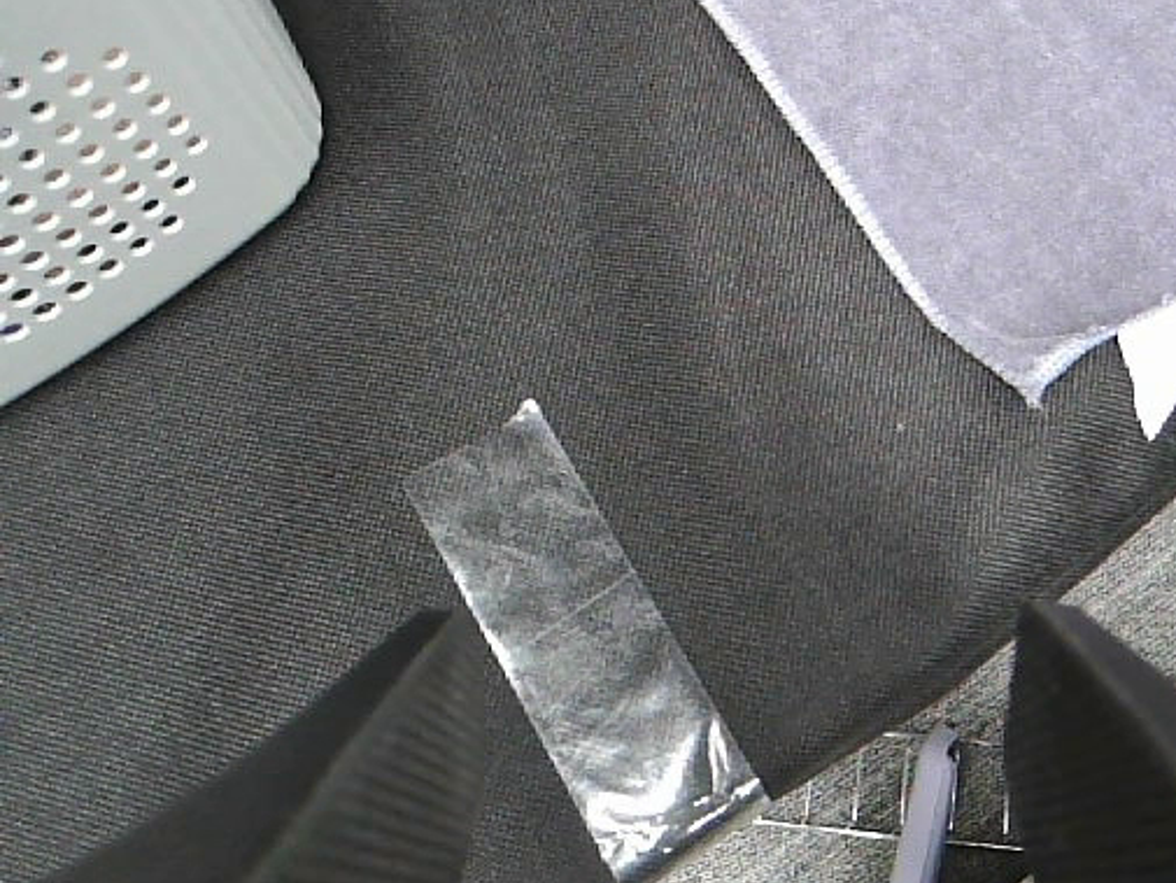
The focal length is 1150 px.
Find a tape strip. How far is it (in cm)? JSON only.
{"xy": [655, 770], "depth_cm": 31.2}
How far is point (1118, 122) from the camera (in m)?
0.368
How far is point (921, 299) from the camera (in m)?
0.352
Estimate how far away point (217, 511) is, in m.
0.342
